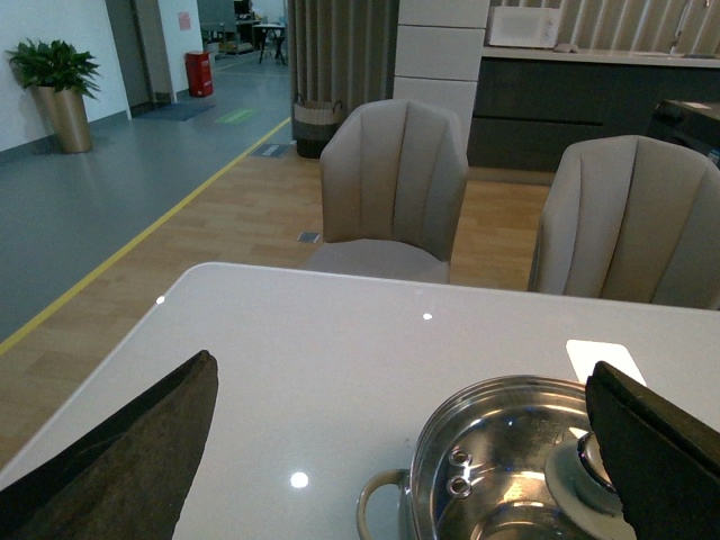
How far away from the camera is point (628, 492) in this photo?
8.6 cm

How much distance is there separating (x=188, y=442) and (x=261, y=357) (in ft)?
1.85

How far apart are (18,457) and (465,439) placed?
0.47m

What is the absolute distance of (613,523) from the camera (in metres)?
0.26

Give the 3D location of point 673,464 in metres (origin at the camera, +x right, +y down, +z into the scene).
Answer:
(0.053, 0.032, 0.076)

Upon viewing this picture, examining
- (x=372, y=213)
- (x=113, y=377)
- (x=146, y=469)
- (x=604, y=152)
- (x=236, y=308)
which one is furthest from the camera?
(x=372, y=213)

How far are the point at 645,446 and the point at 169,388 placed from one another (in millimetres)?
88

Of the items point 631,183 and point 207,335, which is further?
point 631,183

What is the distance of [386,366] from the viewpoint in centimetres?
62.7

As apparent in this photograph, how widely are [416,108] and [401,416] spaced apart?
3.417 feet

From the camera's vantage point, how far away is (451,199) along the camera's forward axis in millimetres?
1351

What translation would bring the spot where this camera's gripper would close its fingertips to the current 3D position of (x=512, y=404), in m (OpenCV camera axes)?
(0.121, 0.087, 0.278)

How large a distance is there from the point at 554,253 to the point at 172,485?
115.1cm

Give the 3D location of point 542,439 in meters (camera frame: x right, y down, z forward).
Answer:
(0.160, 0.142, 0.391)

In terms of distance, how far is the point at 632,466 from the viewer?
0.09 meters

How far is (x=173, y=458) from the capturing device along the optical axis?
8.1cm

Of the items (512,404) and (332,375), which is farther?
(332,375)

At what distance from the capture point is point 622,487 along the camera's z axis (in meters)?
0.09

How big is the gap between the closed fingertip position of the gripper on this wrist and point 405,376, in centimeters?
52.4

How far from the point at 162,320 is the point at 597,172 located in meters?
1.00

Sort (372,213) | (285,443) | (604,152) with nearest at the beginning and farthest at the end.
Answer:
(285,443) < (604,152) < (372,213)

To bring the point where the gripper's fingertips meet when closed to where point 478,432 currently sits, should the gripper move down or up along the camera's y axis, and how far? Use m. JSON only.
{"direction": "down", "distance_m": 0.106}

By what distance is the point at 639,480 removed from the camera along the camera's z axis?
83mm

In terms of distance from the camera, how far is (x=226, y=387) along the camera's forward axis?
58.3 centimetres

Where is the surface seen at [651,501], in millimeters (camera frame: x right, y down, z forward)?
(53, 41, 80)

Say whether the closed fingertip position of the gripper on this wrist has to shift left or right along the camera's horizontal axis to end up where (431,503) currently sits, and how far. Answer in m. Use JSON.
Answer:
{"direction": "right", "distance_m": 0.041}

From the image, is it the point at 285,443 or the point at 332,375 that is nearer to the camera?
the point at 285,443
